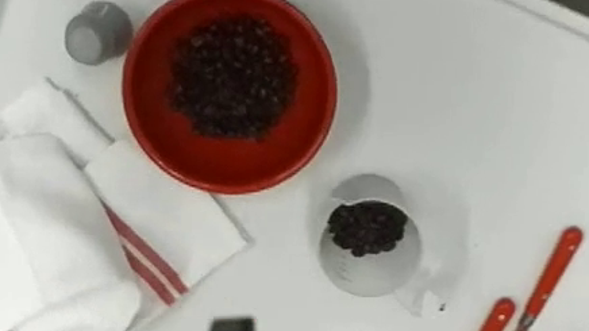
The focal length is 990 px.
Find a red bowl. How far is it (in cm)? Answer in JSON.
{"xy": [233, 166], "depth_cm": 81.3}
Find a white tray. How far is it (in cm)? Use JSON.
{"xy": [539, 126], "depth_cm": 81.7}
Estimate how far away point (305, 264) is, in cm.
86.5
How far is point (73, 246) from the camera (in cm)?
78.2
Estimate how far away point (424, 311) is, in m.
0.88
